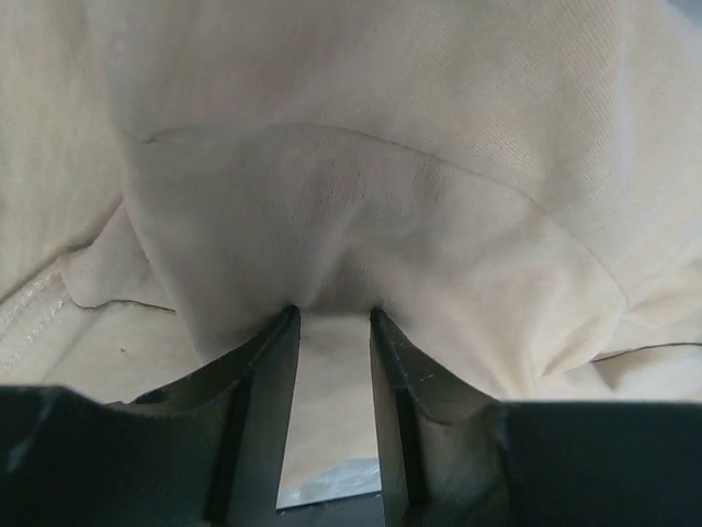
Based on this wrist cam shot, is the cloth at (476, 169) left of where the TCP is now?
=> No
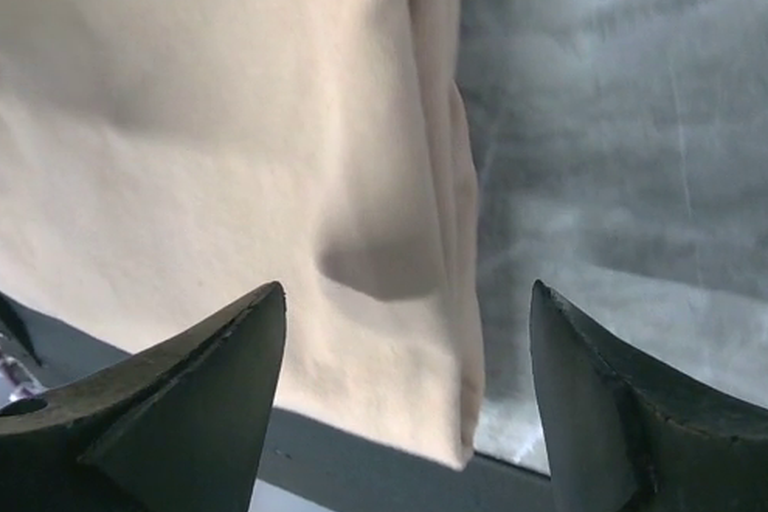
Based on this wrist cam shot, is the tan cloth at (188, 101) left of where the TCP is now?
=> Yes
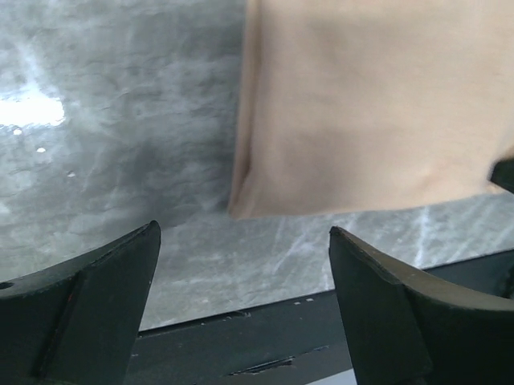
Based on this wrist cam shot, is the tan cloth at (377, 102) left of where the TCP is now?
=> No
